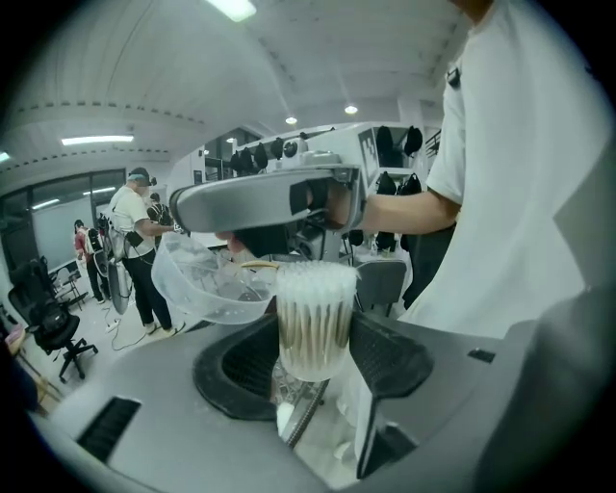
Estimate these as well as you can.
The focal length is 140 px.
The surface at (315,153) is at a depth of 13 cm.
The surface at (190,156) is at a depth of 317 cm.
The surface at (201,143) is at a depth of 240 cm.
